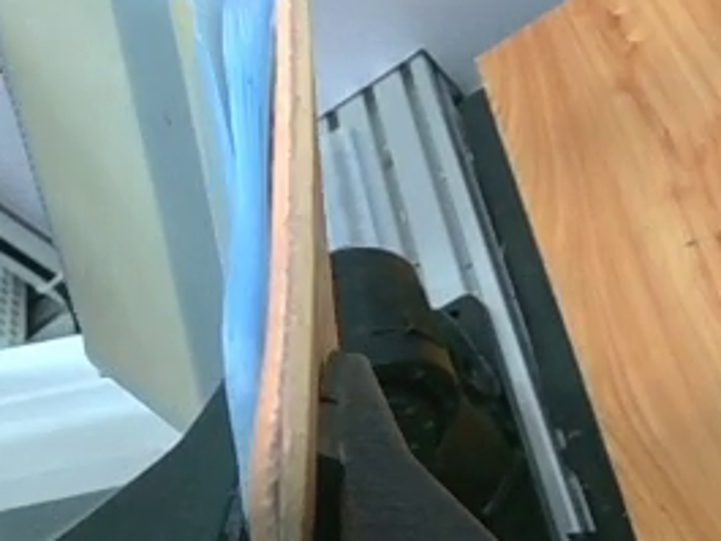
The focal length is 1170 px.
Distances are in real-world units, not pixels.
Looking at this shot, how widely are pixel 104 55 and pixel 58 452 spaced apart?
0.317m

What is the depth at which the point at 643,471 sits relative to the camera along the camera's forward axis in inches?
20.19

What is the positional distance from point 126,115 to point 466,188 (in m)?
0.528

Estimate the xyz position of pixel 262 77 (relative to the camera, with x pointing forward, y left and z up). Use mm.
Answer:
(122, 10, 20)

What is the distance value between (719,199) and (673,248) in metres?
0.032

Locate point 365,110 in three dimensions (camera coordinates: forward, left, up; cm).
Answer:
(76.4, -0.4, 10.5)

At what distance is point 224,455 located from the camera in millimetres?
107

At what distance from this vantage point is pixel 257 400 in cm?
10.0

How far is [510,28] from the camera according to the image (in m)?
0.753

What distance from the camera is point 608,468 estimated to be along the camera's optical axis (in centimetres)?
53.3

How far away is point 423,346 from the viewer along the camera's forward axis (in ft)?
1.507

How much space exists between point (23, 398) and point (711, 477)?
28.1cm

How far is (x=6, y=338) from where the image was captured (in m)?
0.808

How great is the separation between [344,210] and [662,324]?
0.795ft

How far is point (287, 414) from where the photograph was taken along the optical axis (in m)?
0.098

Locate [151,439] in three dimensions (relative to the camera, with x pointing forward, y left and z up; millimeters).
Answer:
(449, 80, -64)

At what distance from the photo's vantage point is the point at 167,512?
0.307 ft
